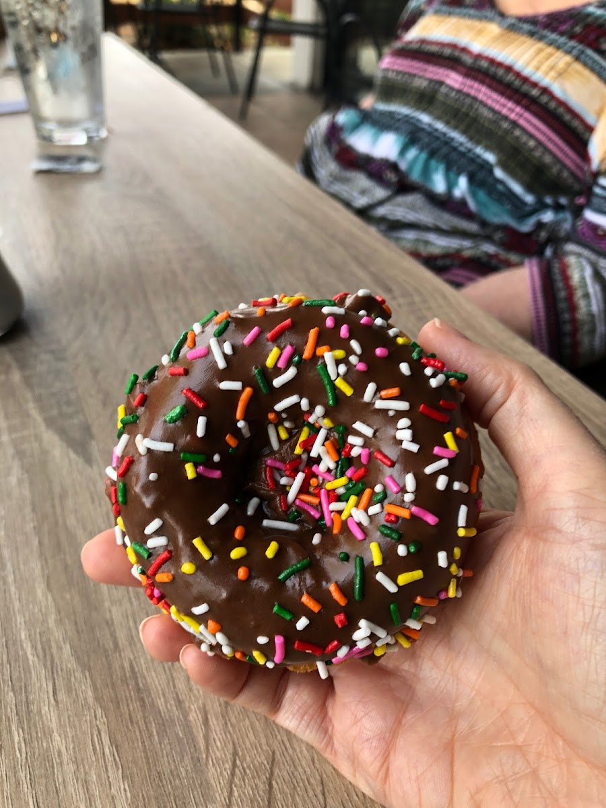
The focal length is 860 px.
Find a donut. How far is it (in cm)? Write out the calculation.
Position in the image: (296, 483)
Edges: (242, 306), (351, 658)
Apparent size = √((351 - 242)² + (658 - 306)²) = 368 px
Real size ≈ 8.8 cm
Distance = focal length × real size / apparent size = 860 × 8.8 / 368 = 20.6 cm
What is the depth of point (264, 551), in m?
0.20
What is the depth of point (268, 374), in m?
0.21
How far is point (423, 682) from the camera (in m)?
0.22
